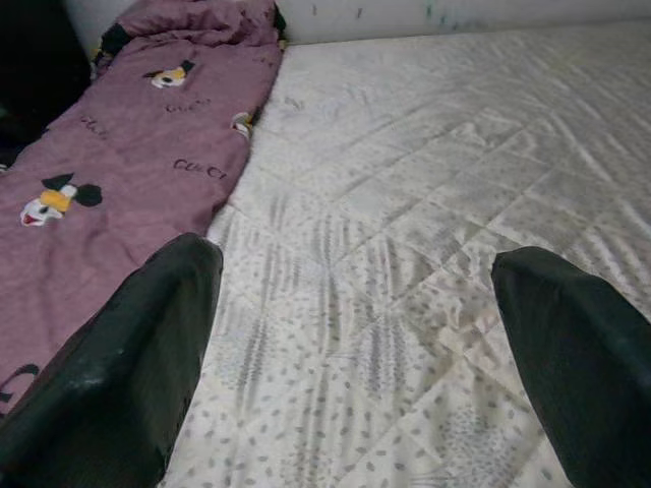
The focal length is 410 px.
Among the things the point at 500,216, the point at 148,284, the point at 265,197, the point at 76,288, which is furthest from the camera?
the point at 265,197

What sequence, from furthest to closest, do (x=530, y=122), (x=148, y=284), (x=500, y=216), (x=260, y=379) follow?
(x=530, y=122)
(x=500, y=216)
(x=260, y=379)
(x=148, y=284)

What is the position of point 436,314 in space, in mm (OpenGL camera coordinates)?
(120, -80, -448)

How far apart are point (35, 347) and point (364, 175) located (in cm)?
47.4

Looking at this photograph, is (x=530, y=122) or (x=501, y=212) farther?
(x=530, y=122)

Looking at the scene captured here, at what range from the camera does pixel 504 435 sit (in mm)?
353

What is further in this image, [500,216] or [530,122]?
[530,122]

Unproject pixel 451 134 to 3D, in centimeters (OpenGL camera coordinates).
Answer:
(21.8, 18.4, -72.0)

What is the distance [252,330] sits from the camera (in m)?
0.453

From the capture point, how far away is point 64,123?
2.685ft

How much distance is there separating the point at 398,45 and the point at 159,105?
0.615 m

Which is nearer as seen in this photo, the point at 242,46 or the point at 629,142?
the point at 629,142

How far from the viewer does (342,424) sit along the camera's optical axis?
372 millimetres

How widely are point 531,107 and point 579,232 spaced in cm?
35.0

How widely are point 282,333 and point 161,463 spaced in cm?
38.4

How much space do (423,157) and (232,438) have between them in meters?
0.498

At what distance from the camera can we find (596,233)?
0.517 m

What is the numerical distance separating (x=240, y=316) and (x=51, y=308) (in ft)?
0.689

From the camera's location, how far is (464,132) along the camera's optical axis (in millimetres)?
719

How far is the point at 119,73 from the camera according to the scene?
0.986 metres

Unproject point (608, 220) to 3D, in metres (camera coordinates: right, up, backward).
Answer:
(0.364, 0.026, -0.532)

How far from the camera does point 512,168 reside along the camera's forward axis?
0.632 metres

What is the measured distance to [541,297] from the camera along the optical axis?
81mm
